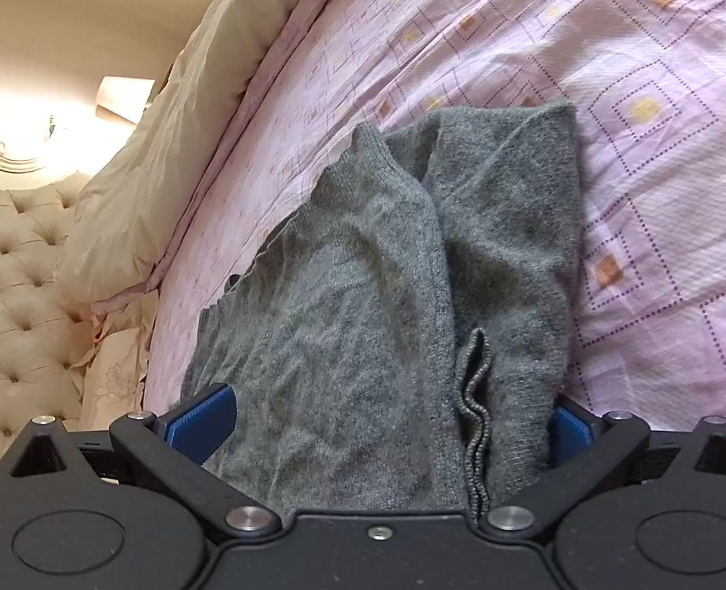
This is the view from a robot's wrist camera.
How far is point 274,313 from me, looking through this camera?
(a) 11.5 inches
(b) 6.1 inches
a
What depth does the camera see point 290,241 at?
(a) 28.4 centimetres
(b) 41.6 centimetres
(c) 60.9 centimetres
a
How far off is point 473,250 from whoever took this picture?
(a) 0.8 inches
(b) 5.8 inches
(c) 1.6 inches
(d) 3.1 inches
b
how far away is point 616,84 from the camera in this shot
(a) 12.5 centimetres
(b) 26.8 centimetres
a
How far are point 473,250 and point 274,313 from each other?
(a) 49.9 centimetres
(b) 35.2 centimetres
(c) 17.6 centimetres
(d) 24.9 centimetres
c
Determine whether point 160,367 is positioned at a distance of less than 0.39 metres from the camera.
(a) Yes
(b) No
b
